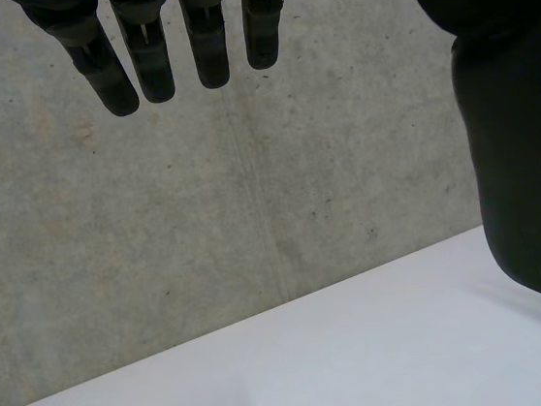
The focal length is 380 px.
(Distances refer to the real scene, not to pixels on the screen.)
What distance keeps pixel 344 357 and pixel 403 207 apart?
1.257 feet

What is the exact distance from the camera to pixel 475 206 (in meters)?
0.85

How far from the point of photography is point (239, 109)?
69.2 centimetres

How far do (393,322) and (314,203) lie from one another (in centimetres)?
26.6

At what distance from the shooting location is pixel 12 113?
598 mm

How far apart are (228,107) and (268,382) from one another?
0.46 m

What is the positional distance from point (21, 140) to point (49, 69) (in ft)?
0.40

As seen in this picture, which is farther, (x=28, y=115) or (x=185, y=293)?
(x=185, y=293)

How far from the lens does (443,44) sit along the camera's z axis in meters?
0.79

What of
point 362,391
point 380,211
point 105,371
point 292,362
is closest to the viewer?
point 362,391

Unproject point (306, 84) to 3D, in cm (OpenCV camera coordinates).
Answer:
(6.9, -22.3, 72.0)

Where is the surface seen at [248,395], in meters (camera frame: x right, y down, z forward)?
(-0.029, 0.260, 0.506)

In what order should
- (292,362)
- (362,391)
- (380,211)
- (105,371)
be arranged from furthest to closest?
1. (380,211)
2. (105,371)
3. (292,362)
4. (362,391)

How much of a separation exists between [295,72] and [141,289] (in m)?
0.49

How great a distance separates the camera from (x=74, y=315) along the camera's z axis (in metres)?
0.65

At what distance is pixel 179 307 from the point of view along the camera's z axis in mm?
697

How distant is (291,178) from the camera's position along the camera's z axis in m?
0.73

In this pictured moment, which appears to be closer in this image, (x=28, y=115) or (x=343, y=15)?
(x=28, y=115)

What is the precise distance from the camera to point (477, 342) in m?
0.49

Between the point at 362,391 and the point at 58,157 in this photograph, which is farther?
the point at 58,157

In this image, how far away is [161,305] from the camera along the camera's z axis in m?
0.69

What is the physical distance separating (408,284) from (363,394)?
28.8 cm

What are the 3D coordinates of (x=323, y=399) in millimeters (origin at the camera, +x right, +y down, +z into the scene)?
(65, 243, 464)
